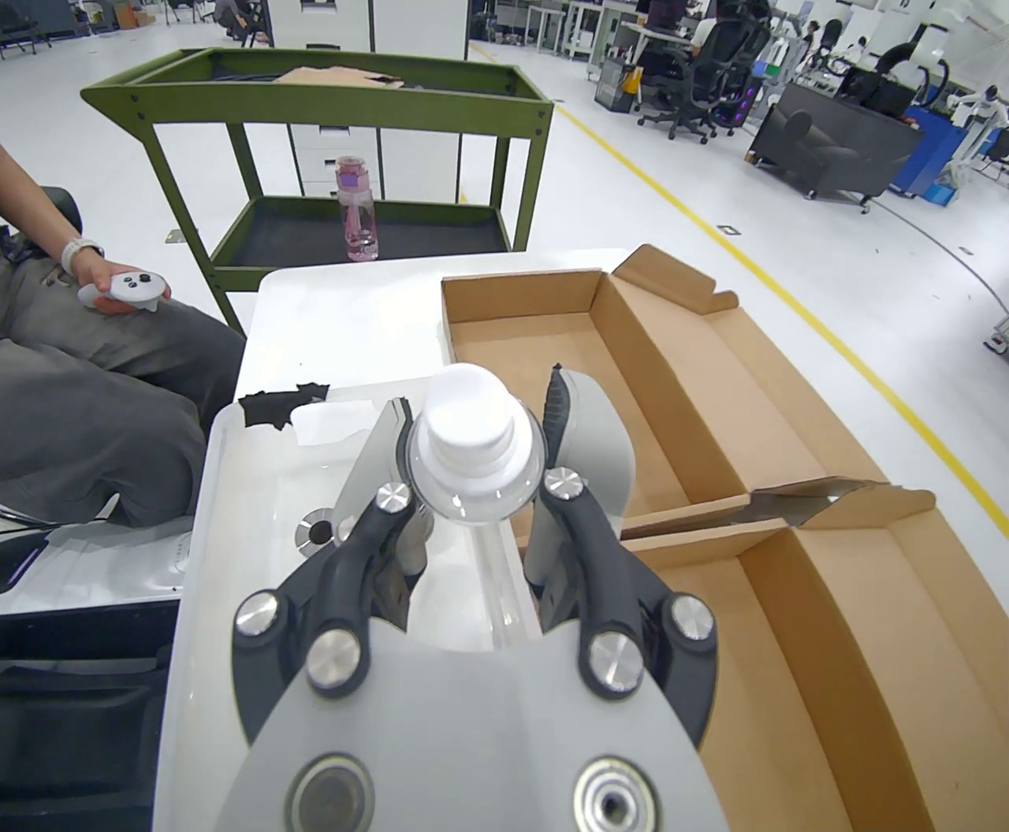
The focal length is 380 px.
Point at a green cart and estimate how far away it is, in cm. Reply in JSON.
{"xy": [330, 106], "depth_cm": 55.9}
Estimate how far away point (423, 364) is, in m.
0.461
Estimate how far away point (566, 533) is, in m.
0.080
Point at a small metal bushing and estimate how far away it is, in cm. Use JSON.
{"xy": [318, 529], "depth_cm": 28.3}
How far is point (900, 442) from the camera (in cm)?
124.9
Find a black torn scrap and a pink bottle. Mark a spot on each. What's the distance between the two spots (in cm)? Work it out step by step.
Black torn scrap: pixel (280, 403), depth ≈ 29.4 cm
Pink bottle: pixel (355, 209), depth ≈ 81.7 cm
Offset in the image plane ≈ 44.3 cm
Depth offset = 81.7 − 29.4 = 52.3 cm
Total distance = √(offset in the image plane² + depth offset²) = √(44.3² + 52.3²) = 68.5 cm
